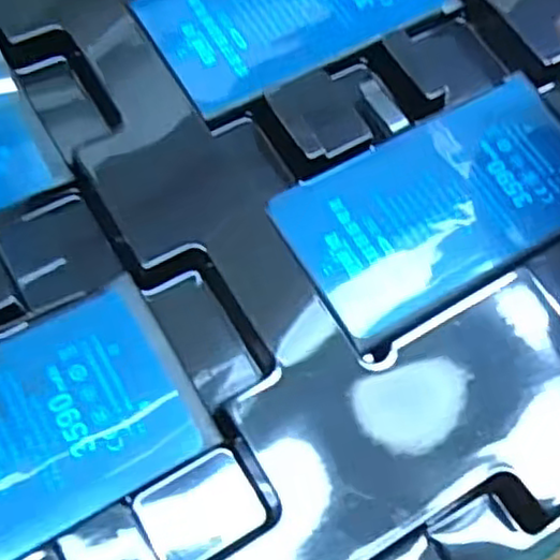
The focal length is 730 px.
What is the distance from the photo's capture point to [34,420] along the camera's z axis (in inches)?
6.00

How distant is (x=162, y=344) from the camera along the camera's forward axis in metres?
0.16

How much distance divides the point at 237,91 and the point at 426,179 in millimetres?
55

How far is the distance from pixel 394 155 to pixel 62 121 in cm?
8.8

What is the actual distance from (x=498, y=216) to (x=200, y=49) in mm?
91

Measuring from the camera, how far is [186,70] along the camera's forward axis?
0.19 metres

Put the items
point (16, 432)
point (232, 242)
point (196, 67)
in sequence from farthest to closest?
point (196, 67) > point (232, 242) > point (16, 432)

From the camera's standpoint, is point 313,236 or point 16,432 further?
point 313,236

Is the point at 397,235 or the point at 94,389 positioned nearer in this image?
the point at 94,389

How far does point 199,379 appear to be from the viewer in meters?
0.16

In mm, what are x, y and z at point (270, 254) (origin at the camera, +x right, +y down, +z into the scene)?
(-2, -6, 173)

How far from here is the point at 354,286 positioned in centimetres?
17.5

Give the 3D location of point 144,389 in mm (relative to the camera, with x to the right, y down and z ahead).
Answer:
(-30, 24, 158)

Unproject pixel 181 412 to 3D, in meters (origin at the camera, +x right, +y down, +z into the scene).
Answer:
(-0.021, 0.029, 0.158)

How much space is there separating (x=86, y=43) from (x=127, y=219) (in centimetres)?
5.3

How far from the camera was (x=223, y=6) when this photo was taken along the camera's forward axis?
0.670ft

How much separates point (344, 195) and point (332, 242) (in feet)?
0.05

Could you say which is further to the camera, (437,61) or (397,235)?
(437,61)

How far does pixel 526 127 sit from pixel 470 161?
0.02 m

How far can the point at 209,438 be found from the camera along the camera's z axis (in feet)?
0.51

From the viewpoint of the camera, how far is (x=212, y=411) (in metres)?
0.16

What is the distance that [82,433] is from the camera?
0.15 meters

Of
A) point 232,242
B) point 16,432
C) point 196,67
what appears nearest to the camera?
point 16,432
